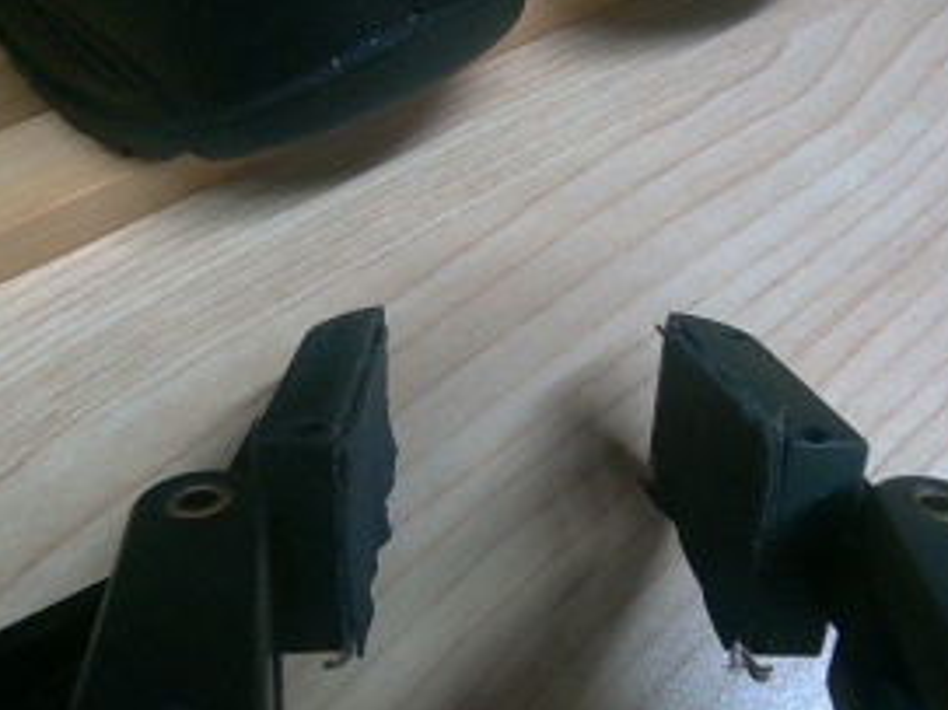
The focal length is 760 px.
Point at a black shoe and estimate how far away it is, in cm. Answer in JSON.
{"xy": [204, 47], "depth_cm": 9.8}
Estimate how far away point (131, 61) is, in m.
0.103
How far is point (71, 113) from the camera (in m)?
0.120
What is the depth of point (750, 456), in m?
0.072
